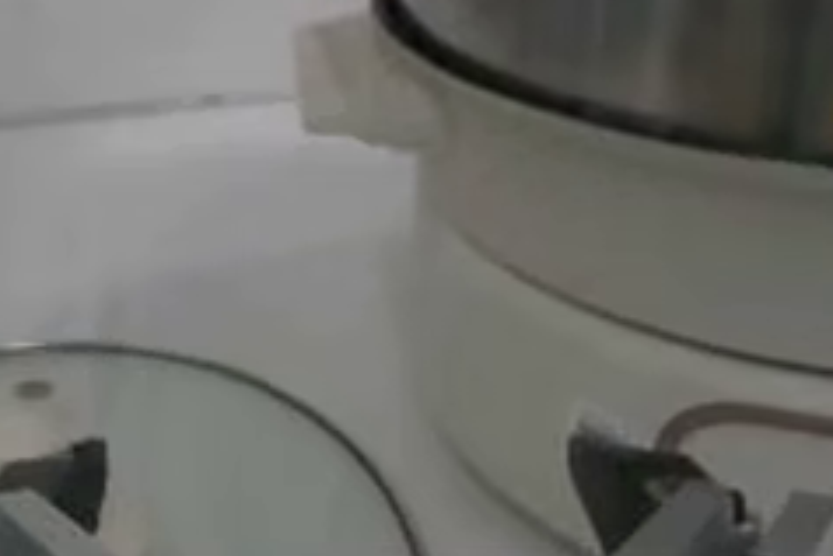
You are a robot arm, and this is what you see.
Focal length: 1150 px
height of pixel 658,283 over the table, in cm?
Measured up from the table, pixel 658,283 is at 10.7 cm.
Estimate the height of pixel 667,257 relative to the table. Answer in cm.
Pixel 667,257 is 11.5 cm above the table.
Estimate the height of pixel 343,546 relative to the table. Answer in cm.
Relative to the table, the height of pixel 343,546 is 0.0 cm.
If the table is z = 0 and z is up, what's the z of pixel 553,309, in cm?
Pixel 553,309 is 8.6 cm above the table.
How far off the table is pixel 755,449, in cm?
Pixel 755,449 is 6.8 cm above the table.
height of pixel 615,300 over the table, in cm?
Measured up from the table, pixel 615,300 is at 9.7 cm.
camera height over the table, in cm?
The lens's height over the table is 26.0 cm.
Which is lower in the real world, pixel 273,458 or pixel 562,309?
Of pixel 273,458 and pixel 562,309, pixel 273,458 is lower.
